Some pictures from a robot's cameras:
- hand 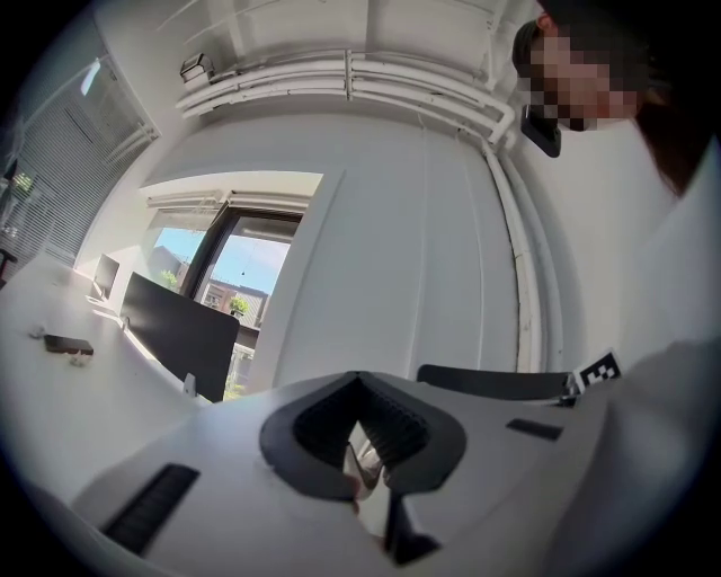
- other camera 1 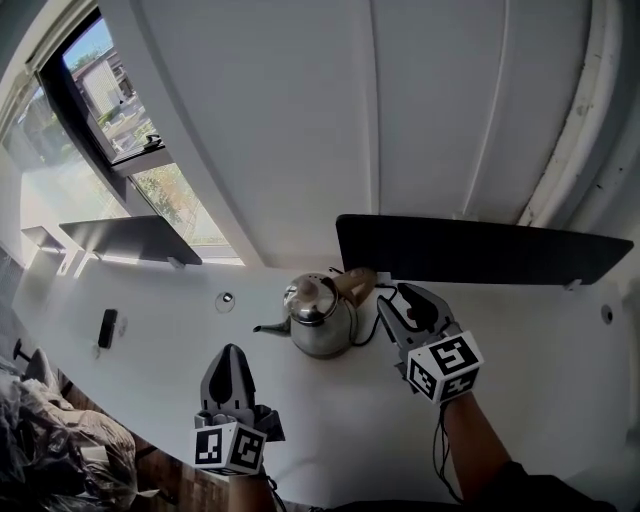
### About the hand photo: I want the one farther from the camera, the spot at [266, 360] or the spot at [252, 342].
The spot at [252, 342] lies farther out.

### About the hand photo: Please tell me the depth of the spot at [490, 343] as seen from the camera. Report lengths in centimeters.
Estimated at 58.4 centimeters.

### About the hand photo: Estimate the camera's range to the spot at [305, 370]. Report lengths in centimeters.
Somewhere near 52.9 centimeters.

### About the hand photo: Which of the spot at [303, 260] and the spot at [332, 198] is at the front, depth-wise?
The spot at [303, 260] is nearer.

